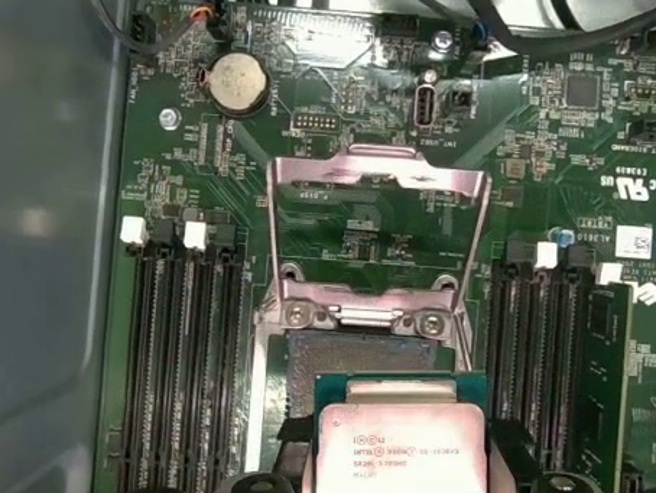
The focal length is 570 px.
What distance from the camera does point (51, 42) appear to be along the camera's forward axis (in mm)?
162

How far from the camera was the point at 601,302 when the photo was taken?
18.3cm

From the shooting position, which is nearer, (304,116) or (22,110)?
(22,110)

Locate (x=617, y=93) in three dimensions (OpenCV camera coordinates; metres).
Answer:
(0.105, -0.056, 0.198)

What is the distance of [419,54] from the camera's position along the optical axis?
0.202 meters

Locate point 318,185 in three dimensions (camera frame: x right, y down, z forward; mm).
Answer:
(-3, -21, 198)

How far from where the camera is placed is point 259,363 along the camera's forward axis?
0.673ft

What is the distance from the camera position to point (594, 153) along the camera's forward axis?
0.199 metres

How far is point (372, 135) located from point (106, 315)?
11.4 cm

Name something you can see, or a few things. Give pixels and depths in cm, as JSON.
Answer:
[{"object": "bare socket", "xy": [343, 352], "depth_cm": 20.2}, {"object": "cpu", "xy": [399, 466], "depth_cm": 14.3}]

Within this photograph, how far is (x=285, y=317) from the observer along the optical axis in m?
0.201

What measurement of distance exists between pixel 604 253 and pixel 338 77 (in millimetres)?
115

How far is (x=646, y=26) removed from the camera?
0.619 ft

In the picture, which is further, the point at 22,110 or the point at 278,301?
the point at 278,301

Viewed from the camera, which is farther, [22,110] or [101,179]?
[101,179]

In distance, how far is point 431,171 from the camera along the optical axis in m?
0.194

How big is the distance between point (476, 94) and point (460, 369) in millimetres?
98

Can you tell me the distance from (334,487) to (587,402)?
0.096 m
